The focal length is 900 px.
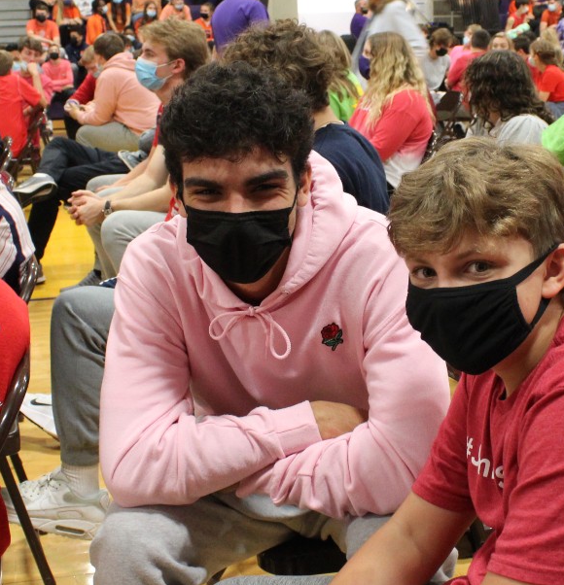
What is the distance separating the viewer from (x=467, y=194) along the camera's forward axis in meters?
1.14

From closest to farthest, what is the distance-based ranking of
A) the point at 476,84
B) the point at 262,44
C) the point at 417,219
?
1. the point at 417,219
2. the point at 262,44
3. the point at 476,84

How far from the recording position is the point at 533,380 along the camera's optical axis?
3.68 feet

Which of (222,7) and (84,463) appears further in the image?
(222,7)

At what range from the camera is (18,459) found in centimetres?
288

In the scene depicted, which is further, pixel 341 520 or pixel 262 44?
pixel 262 44

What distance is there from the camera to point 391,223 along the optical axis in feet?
3.99

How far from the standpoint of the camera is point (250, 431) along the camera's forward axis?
61.6 inches

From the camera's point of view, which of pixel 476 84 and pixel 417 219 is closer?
pixel 417 219

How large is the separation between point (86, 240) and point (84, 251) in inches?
14.8

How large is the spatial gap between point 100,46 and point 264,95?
5.97 metres

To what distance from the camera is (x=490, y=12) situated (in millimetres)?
17064

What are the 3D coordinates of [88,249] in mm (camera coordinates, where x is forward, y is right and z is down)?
(6319, -1352, -301)

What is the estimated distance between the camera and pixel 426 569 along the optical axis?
131 centimetres

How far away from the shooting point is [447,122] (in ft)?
29.5

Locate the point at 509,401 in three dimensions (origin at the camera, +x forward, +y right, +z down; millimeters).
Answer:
(1169, 298, 144)

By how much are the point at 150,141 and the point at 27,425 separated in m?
1.44

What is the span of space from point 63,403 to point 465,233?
174cm

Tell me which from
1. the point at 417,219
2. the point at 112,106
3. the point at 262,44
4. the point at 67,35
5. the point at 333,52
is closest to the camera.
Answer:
the point at 417,219

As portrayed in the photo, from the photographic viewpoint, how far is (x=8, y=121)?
278 inches

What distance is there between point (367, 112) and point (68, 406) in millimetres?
2526

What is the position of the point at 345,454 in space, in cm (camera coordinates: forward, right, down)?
(154, 11, 28)

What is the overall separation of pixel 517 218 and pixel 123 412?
0.83 metres
